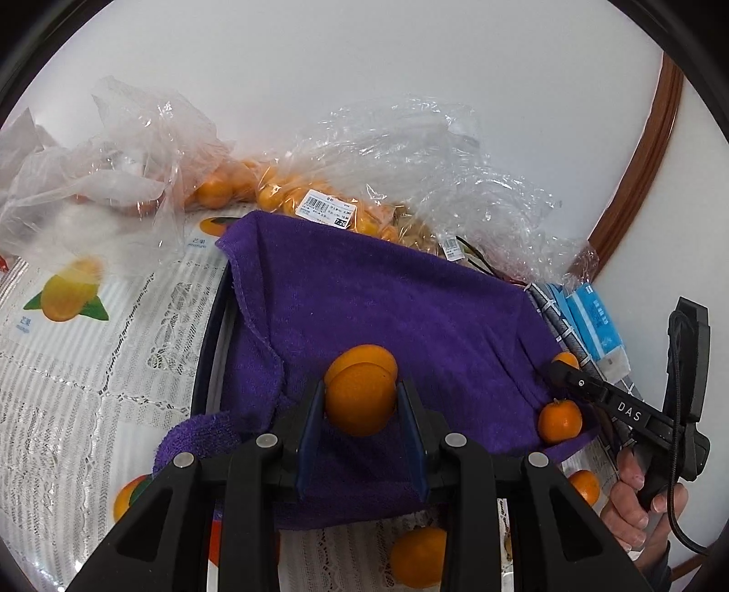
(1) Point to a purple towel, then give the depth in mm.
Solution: (387,309), 234 mm
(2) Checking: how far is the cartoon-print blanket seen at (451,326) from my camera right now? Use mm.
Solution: This image doesn't seem to have a cartoon-print blanket in it.
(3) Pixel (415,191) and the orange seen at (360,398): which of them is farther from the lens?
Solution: Pixel (415,191).
